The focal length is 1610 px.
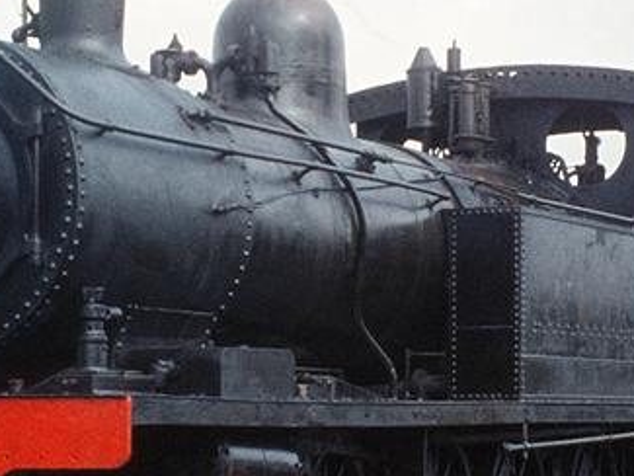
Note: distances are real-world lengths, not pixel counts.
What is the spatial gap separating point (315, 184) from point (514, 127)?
3.57 meters

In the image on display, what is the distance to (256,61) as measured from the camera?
9.67 meters

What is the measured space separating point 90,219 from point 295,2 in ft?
9.45

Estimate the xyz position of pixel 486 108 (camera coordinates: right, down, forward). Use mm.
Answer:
(1239, -947, 11754)

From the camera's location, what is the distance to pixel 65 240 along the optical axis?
7447 millimetres

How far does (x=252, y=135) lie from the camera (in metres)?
9.08

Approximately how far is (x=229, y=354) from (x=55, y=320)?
0.85m

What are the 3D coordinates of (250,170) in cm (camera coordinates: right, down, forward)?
(-36, -36, 865)

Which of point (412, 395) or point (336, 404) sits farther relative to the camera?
point (412, 395)

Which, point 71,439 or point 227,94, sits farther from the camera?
point 227,94

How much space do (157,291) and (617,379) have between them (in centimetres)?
446

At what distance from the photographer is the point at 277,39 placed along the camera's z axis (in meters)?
9.84

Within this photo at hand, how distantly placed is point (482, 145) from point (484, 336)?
2.09 m

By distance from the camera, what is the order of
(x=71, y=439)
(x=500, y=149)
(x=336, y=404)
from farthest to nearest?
1. (x=500, y=149)
2. (x=336, y=404)
3. (x=71, y=439)

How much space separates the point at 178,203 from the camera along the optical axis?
316 inches

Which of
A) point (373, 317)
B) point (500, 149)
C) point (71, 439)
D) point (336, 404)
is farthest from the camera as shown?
point (500, 149)

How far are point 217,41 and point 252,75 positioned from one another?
0.41 meters

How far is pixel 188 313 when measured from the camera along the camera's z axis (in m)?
8.31

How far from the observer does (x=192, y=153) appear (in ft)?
27.1

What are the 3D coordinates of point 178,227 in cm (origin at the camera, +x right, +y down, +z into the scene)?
(-69, -5, 803)

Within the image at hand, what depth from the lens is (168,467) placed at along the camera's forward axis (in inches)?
312

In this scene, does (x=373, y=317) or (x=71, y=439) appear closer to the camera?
(x=71, y=439)

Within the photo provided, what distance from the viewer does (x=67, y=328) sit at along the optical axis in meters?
7.81
